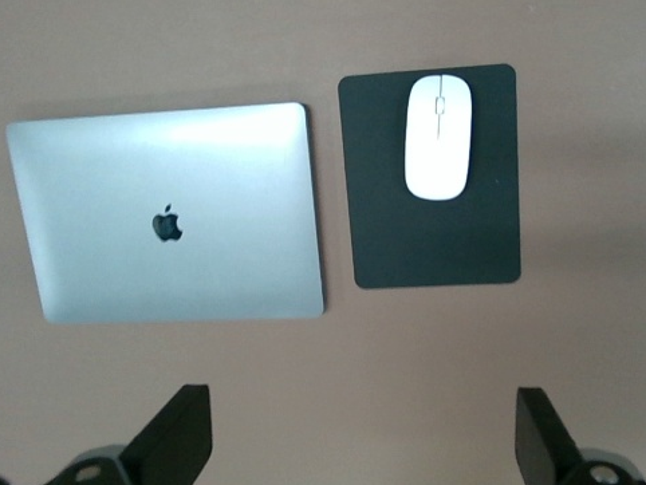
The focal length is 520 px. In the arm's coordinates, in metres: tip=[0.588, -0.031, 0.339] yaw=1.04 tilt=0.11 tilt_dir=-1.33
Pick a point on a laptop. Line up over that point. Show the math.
Laptop: pixel (164, 215)
Spot straight below the gripper: (413, 222)
Gap right in the image ≈ -0.247 m
Gap up in the image ≈ 0.012 m
Image right, in the arm's axes = (cos(yaw), sin(yaw)) = (cos(1.04), sin(1.04)) = (0.506, 0.862)
Image up, in the arm's axes = (-sin(yaw), cos(yaw)) = (-0.862, 0.506)
Move = gap right · image right + gap up · image up = -0.247 · (0.506, 0.862) + 0.012 · (-0.862, 0.506) = (-0.135, -0.207) m
New position = tip + move = (0.588, -0.031) + (-0.135, -0.207) = (0.453, -0.238) m
Distance to move = √((-0.135)² + (-0.207)²) = 0.247 m
Lined up to begin with (within 0.02 m)? 0.247 ≥ 0.02, so no
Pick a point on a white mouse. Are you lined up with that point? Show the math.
White mouse: pixel (440, 98)
Spot straight below the gripper: (413, 222)
Gap right in the image ≈ 0.028 m
Gap up in the image ≈ 0.116 m
Image right, in the arm's axes = (cos(yaw), sin(yaw)) = (cos(1.04), sin(1.04)) = (0.506, 0.862)
Image up, in the arm's axes = (-sin(yaw), cos(yaw)) = (-0.862, 0.506)
Move = gap right · image right + gap up · image up = 0.028 · (0.506, 0.862) + 0.116 · (-0.862, 0.506) = (-0.086, 0.083) m
New position = tip + move = (0.588, -0.031) + (-0.086, 0.083) = (0.502, 0.052) m
Distance to move = √((-0.086)² + 0.083²) = 0.120 m
Lined up (within 0.02 m)? 0.120 ≥ 0.02, so no
